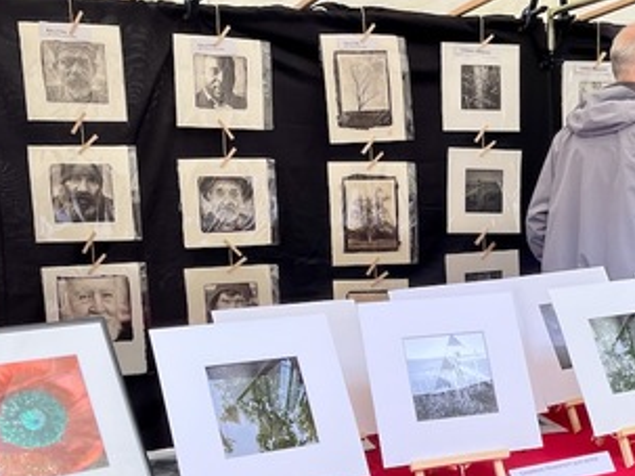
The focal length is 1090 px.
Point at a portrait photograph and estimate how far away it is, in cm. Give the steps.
Position in the image: (103, 303)
Endpoints: (45, 267), (147, 359)
Span in the image = √((147 - 45)² + (359 - 267)²) = 137 px
Real span ≈ 43.3 cm
Depth = focal length × real span / span in the image = 1090 × 43.3 / 137 = 344.5 cm
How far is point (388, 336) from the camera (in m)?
2.16
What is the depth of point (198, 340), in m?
1.99
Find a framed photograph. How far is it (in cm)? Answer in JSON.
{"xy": [19, 424], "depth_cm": 187.1}
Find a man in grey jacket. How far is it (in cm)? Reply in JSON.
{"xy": [627, 175], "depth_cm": 302.4}
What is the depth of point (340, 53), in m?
3.53
